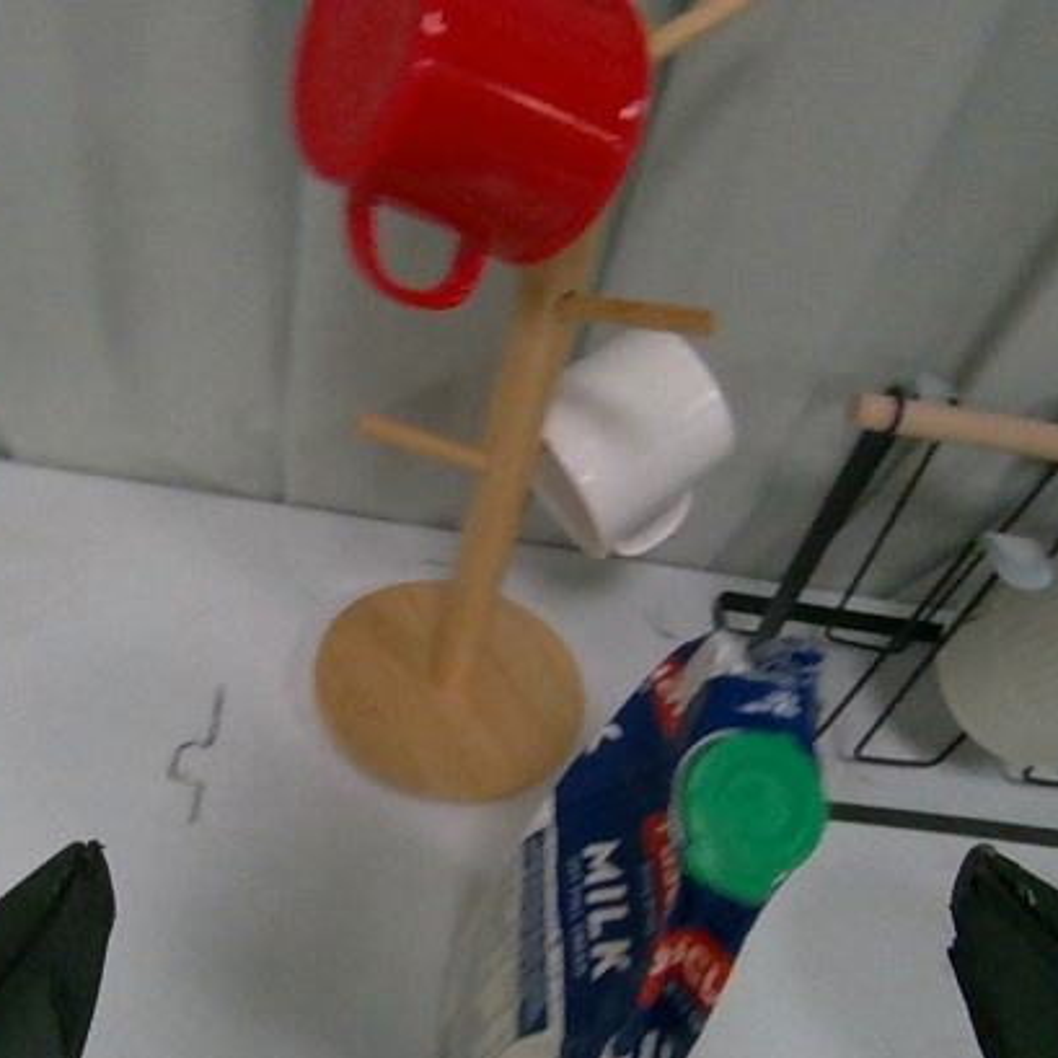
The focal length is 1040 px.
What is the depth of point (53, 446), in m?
0.532
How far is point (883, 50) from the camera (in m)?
0.338
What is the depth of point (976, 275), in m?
0.420
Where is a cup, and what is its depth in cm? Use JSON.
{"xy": [640, 425], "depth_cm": 38.0}
